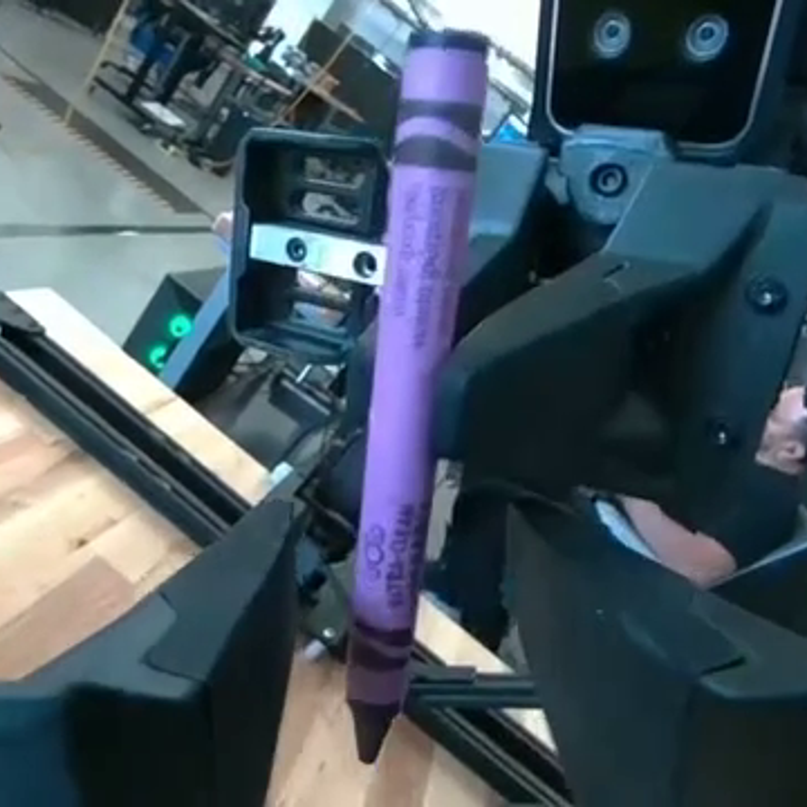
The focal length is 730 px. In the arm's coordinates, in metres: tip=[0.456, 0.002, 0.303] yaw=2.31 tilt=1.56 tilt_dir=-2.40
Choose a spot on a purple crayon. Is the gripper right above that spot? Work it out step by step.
Purple crayon: at (404, 337)
Where the gripper would land: (410, 535)
Offset right in the image ≈ -0.023 m
Offset up in the image ≈ -0.014 m (as if seen from straight overhead; perspective puts the point's pixel above the landing spot)
Image right, in the arm's axes = (cos(yaw), sin(yaw)) = (cos(2.31), sin(2.31)) = (-0.674, 0.739)
Image up, in the arm's axes = (-sin(yaw), cos(yaw)) = (-0.739, -0.674)
Move = offset right · image right + offset up · image up = -0.023 · (-0.674, 0.739) + (-0.014) · (-0.739, -0.674) = (0.026, -0.008) m
Target = tip + move = (0.456, 0.002) + (0.026, -0.008) = (0.482, -0.006) m
Distance to move = √(0.026² + (-0.008)²) = 0.027 m
Lined up (within 0.02 m)? 0.027 ≥ 0.02, so no
